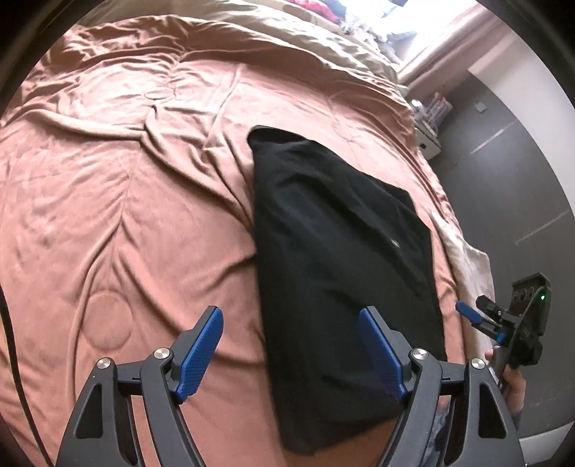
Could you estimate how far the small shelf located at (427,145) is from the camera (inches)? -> 48.9 inches.
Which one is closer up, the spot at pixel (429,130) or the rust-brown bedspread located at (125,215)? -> The rust-brown bedspread located at (125,215).
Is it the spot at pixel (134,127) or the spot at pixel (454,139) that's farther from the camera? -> The spot at pixel (454,139).
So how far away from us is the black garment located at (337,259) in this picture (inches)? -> 7.5 inches.
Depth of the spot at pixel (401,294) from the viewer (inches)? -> 8.0 inches.
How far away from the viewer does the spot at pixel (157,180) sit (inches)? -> 8.1 inches.
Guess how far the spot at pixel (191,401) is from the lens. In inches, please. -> 5.6 inches.
